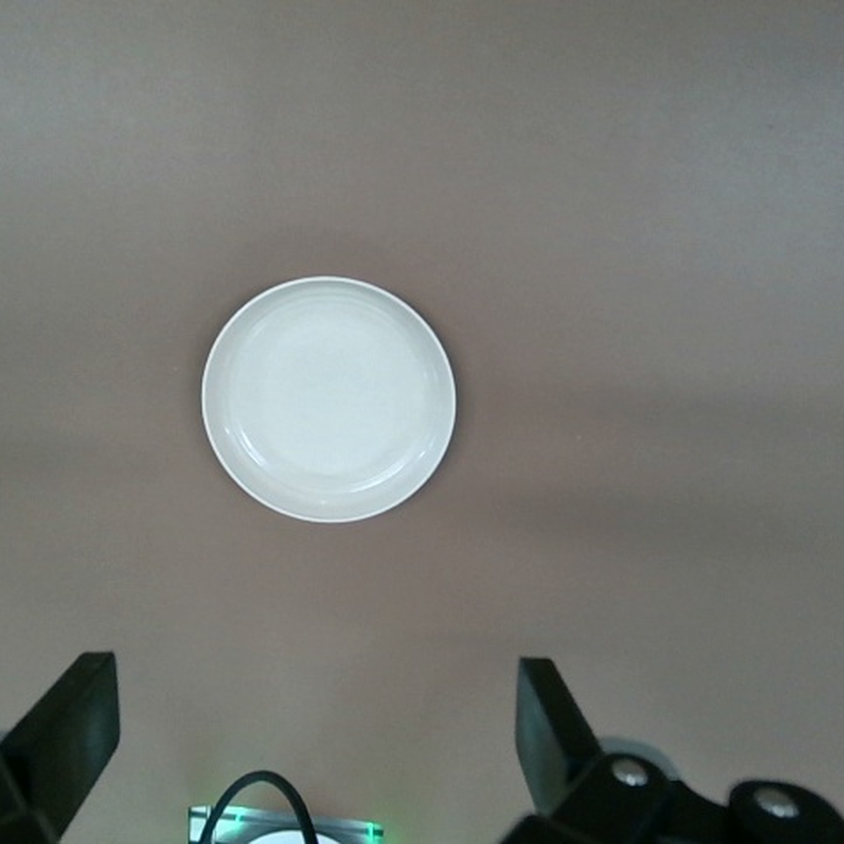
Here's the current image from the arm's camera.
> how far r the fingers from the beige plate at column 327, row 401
About 15.6 inches.
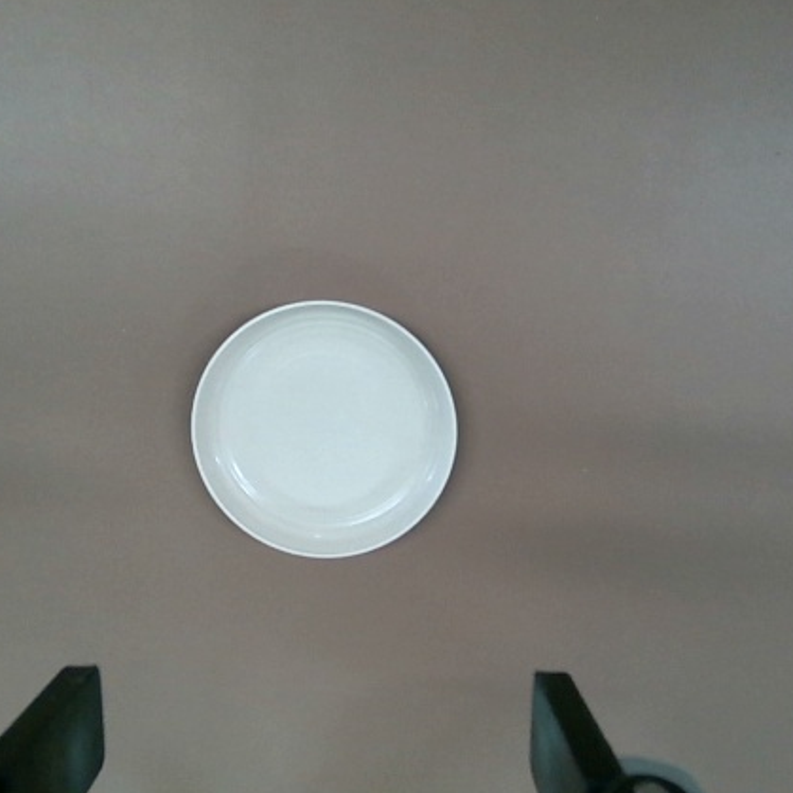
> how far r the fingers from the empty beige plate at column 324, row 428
About 16.0 inches.
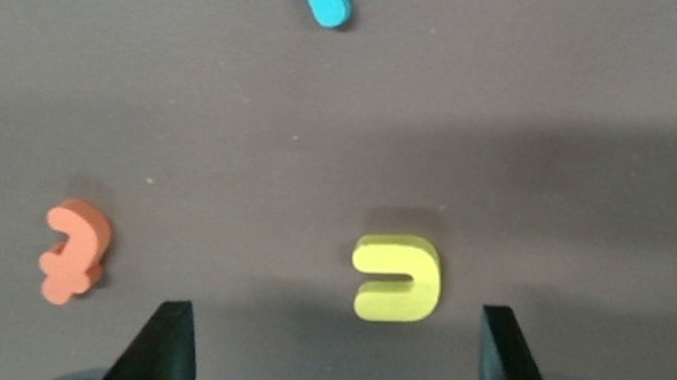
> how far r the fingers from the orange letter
About 3.4 inches.
